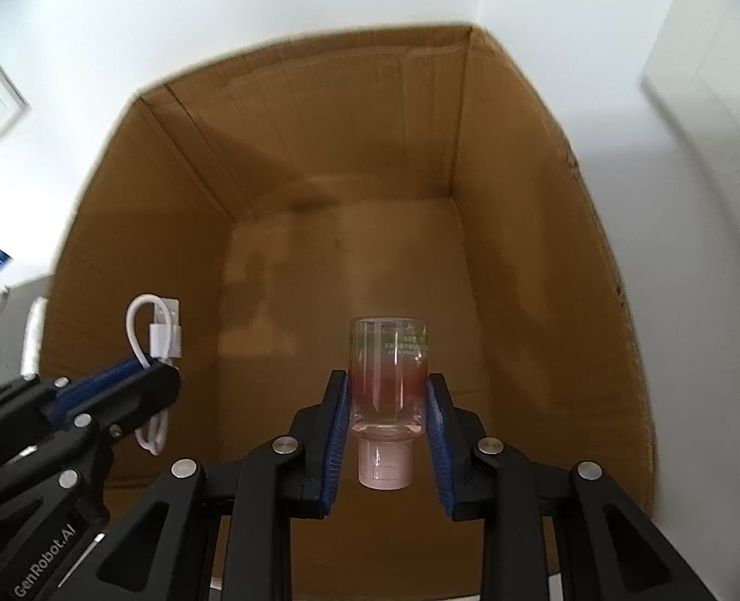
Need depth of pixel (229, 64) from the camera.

17.7 centimeters.

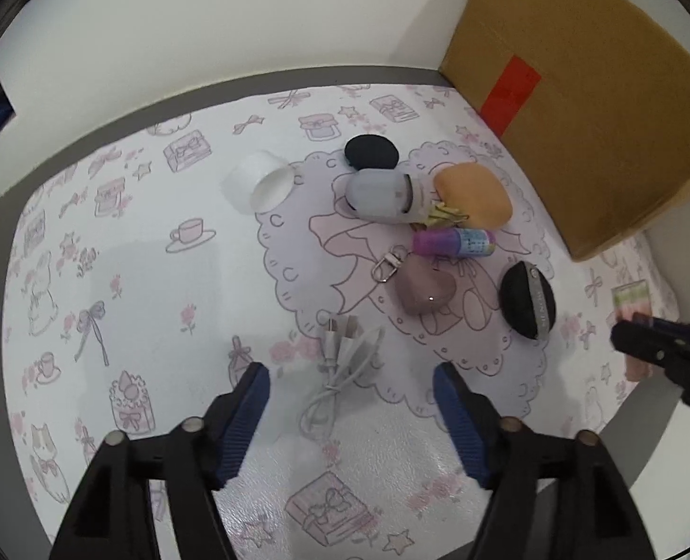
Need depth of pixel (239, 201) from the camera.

17.1 centimeters.

